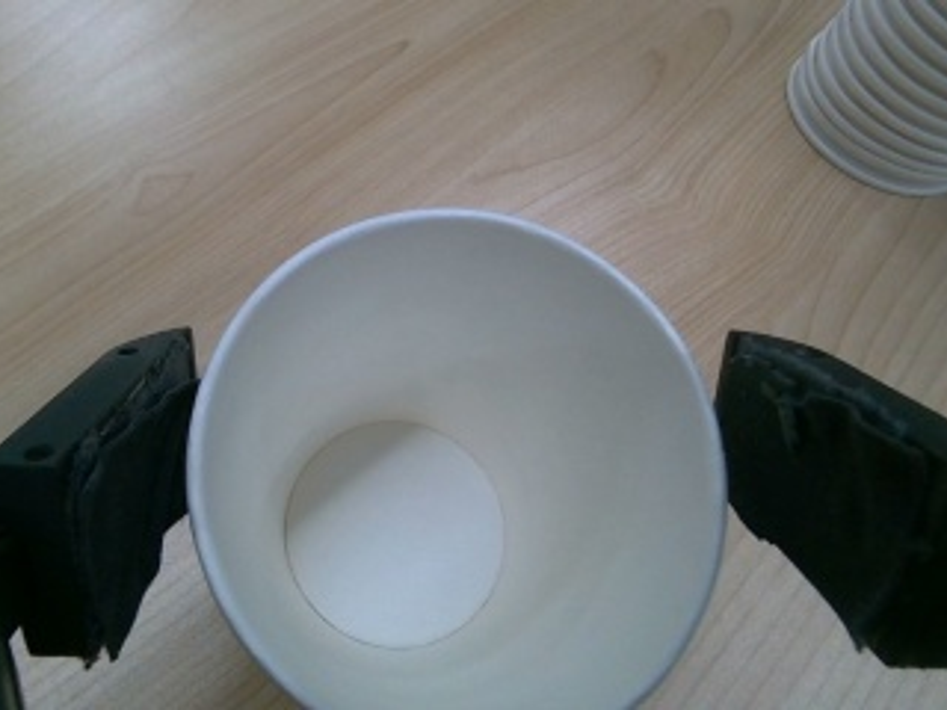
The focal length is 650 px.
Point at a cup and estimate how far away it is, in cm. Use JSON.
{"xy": [457, 483], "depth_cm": 15.8}
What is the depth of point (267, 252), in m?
0.184
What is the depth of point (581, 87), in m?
0.225
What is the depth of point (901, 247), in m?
0.211
